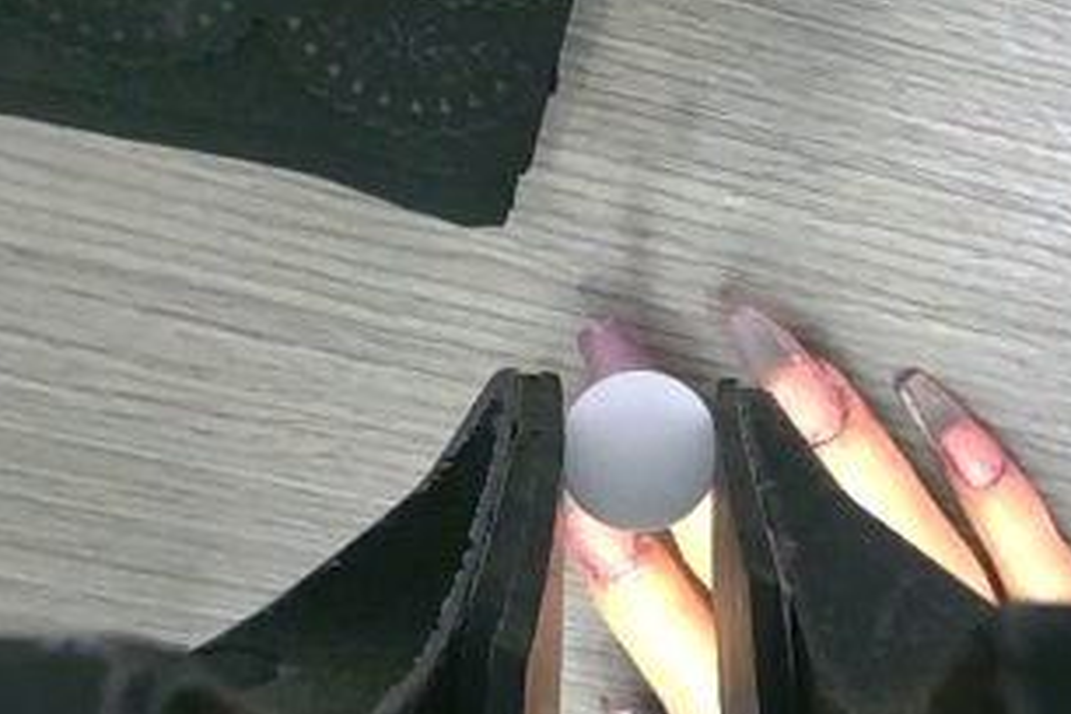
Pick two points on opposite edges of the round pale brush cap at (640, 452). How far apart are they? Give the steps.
Real size ≈ 1.8 cm
Endpoints: (640, 372), (640, 530)
Size in the image = 530 - 372 = 158 px
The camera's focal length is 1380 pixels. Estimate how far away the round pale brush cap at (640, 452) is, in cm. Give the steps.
Distance = focal length × real size / size in the image = 1380 × 1.8 / 158 = 15.7 cm
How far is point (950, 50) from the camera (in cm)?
18.8
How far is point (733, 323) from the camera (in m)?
0.20
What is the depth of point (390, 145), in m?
0.17
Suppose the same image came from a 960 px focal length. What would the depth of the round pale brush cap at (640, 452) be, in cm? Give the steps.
Distance = focal length × real size / size in the image = 960 × 1.8 / 158 = 10.9 cm
